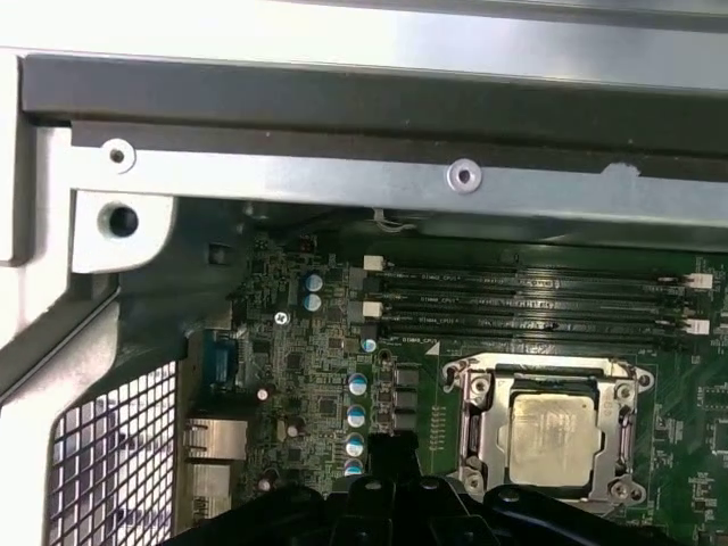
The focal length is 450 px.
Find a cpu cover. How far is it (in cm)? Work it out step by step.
Pixel: (487, 438)
Opposite edges: (459, 426), (632, 438)
Span in the image = sqrt((632 - 459)^2 + (438 - 426)^2) = 173 px
Real span ≈ 8.2 cm
Depth = focal length * real span / span in the image = 450 * 8.2 / 173 = 21.3 cm
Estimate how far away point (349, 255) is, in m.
0.21
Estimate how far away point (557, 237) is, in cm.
20.3
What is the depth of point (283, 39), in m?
0.06
